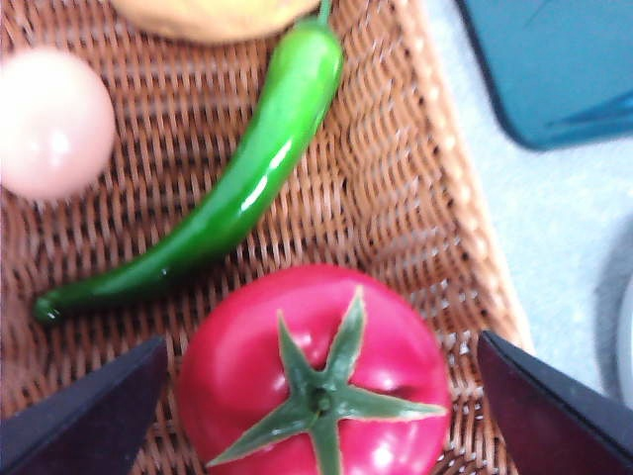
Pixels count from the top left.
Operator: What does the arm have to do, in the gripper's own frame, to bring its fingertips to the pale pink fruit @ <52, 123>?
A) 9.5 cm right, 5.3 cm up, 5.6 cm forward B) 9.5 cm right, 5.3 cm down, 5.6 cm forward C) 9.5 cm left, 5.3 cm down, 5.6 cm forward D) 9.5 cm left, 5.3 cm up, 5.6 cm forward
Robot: D) 9.5 cm left, 5.3 cm up, 5.6 cm forward
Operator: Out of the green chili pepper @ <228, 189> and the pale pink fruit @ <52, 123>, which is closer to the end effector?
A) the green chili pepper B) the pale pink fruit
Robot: A) the green chili pepper
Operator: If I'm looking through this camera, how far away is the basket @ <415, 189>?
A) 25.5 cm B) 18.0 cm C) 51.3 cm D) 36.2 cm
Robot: B) 18.0 cm
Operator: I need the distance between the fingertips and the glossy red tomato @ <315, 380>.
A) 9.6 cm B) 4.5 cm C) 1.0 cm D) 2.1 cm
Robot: C) 1.0 cm
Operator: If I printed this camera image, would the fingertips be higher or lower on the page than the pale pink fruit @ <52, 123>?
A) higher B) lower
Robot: B) lower
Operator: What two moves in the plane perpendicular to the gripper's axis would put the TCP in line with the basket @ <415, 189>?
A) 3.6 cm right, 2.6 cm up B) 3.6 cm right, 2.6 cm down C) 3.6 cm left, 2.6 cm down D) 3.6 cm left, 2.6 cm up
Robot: A) 3.6 cm right, 2.6 cm up
